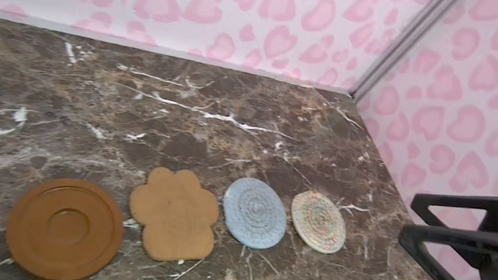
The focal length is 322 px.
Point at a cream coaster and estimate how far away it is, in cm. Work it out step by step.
Location: (318, 222)
Endpoints: (293, 197), (342, 246)
Size in the image = √((342 - 293)² + (246 - 197)²) = 69 px
True size ≈ 11.0 cm
Depth = focal length × true size / size in the image = 322 × 11.0 / 69 = 51.3 cm
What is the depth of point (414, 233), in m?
0.232
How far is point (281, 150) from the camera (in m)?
0.582
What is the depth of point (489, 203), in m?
0.288
